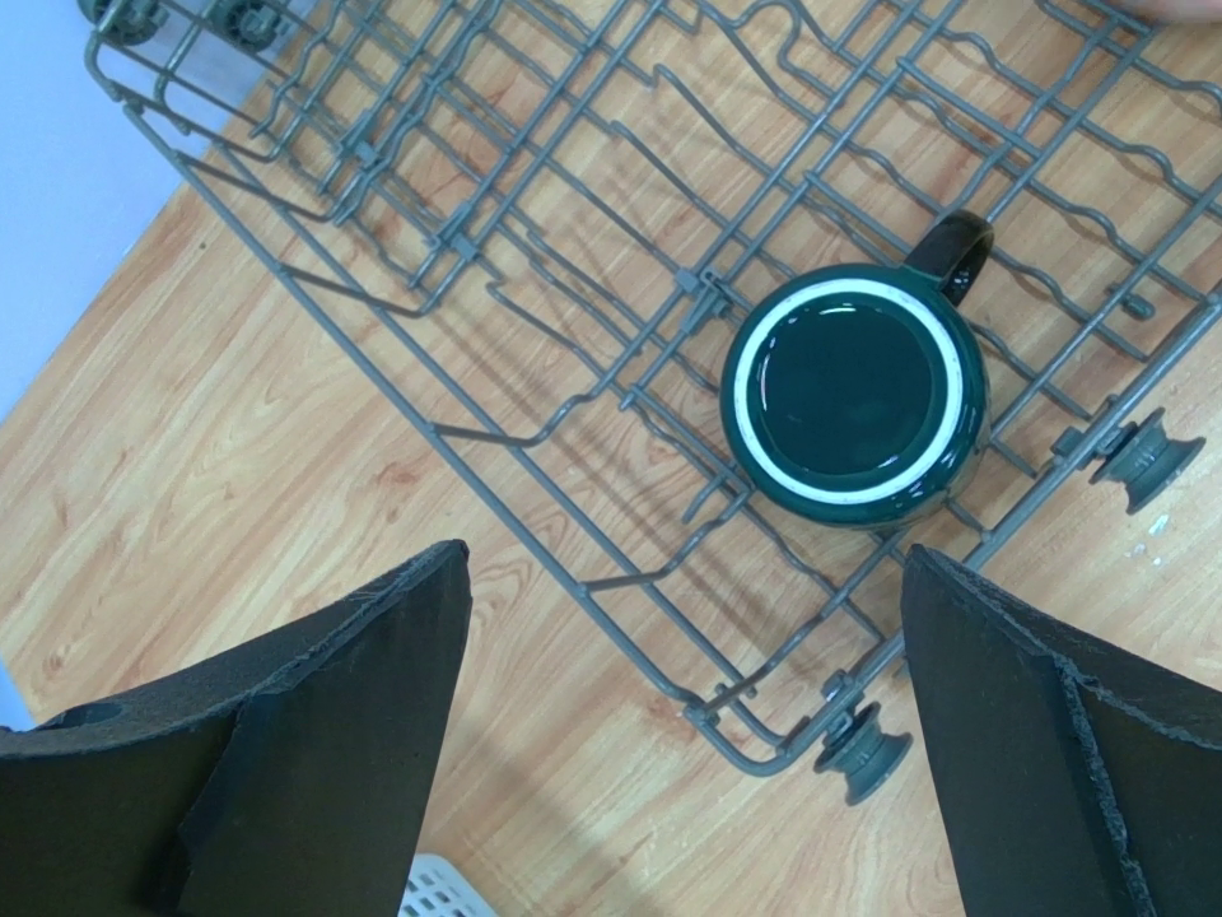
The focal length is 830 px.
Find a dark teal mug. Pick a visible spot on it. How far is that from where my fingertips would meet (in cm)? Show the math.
Where the fingertips would meet: at (684, 572), depth ≈ 14.9 cm
Dark teal mug: at (856, 377), depth ≈ 25.4 cm
Ahead = object depth - fingertip depth = 25.4 - 14.9 = 10.5 cm
Right of the fingertips ≈ 5.2 cm
Down from the fingertips ≈ -4.6 cm
Distance = √(ahead² + right² + down²) = √(10.5² + 5.2² + (-4.6)²) = 12.6 cm
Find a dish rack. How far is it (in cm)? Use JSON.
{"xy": [527, 180], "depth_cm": 40.0}
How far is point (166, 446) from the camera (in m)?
0.474
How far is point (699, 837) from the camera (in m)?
0.353
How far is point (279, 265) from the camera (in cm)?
33.3
